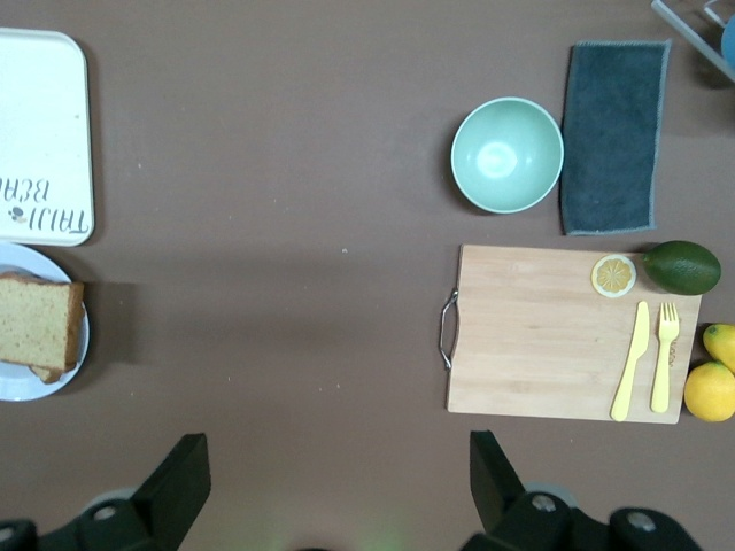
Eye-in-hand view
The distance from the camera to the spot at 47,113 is 57.1 cm.
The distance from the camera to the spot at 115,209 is 59.3 cm.
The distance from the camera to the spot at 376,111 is 56.7 cm.
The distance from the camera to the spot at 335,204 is 58.8 cm.
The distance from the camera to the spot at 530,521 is 9.7 cm.
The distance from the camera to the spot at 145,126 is 57.4 cm.
